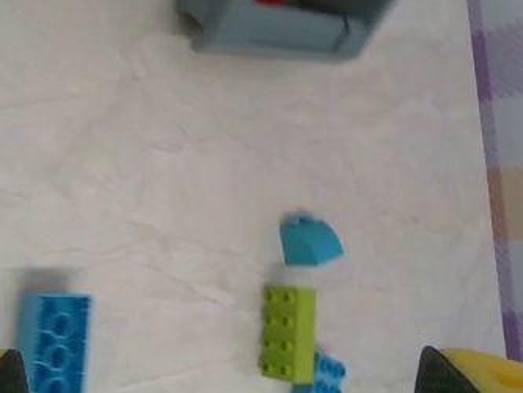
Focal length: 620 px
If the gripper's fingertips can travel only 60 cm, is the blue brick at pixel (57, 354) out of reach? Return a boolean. false
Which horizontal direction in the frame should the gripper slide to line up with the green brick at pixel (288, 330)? right
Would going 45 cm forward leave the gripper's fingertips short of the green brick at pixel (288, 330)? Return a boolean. false
